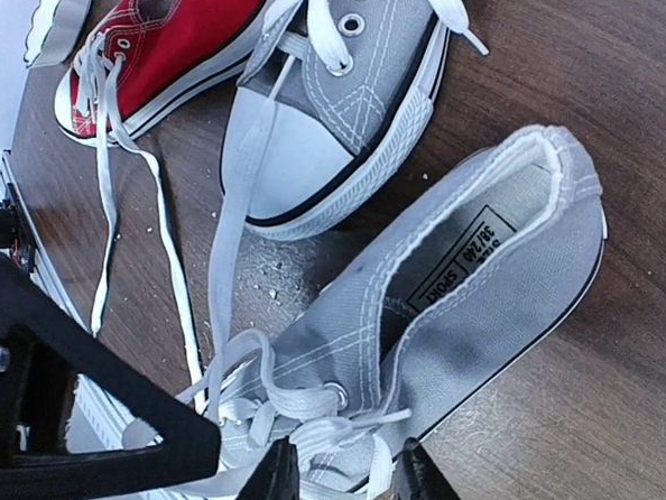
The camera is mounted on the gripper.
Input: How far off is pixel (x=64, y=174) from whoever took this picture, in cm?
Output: 34.2 centimetres, roughly.
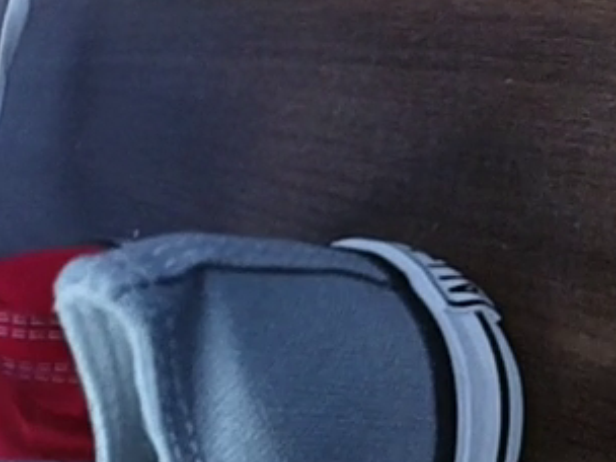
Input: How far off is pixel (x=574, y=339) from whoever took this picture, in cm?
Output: 11.7 centimetres, roughly.
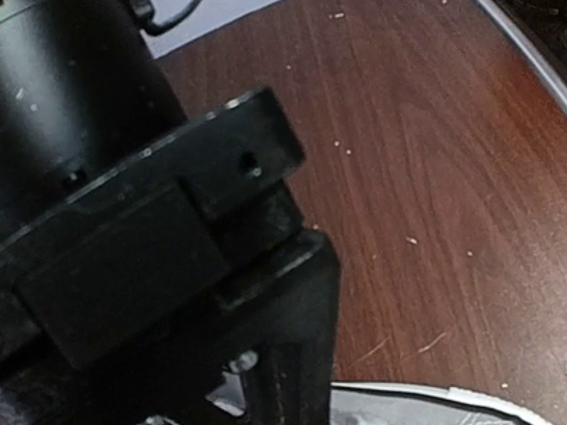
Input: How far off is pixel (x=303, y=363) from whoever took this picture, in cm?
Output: 9.2 centimetres, roughly.
